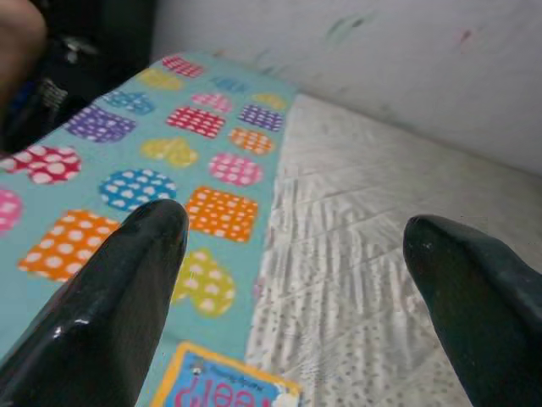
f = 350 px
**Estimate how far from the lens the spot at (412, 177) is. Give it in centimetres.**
105.7 cm

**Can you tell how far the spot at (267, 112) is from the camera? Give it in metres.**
1.101 m

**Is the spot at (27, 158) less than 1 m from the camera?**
yes

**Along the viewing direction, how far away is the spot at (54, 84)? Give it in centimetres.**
105.5 cm

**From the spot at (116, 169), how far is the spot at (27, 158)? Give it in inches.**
5.7 in

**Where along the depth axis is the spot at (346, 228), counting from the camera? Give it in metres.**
0.739 m

